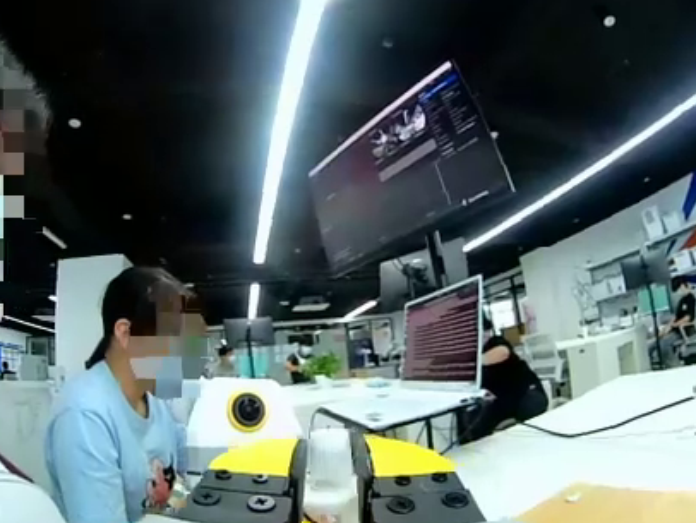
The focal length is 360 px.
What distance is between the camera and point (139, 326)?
1.873ft

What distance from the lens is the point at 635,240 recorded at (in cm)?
394.3

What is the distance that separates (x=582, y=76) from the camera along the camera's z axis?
2.291 meters

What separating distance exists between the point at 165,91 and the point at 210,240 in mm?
2380

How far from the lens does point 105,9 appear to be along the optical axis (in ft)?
4.442

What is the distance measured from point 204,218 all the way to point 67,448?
12.185 ft

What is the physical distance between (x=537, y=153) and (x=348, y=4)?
249.9 centimetres

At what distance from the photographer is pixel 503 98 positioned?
260.4cm

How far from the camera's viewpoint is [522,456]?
540 millimetres

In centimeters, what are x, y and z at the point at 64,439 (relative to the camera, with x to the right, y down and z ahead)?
(-41.2, 25.8, 35.7)

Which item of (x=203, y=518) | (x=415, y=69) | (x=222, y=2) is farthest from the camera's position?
(x=415, y=69)

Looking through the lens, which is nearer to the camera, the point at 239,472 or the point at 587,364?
the point at 239,472

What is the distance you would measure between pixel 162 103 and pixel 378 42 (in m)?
1.584

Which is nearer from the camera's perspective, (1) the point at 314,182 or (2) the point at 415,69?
(1) the point at 314,182

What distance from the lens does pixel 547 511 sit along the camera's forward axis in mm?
269

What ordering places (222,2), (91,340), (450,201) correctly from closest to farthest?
(450,201) < (222,2) < (91,340)

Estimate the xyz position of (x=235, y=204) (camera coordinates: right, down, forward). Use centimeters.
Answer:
(-116.8, -59.8, 362.4)

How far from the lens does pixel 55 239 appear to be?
3415 mm

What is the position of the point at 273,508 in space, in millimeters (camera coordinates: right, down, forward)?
(-16, 54, 64)

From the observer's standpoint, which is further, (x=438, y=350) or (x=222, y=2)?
(x=222, y=2)

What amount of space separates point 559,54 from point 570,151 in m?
1.454

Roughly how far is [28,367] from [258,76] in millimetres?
3692

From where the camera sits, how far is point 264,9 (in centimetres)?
168.6
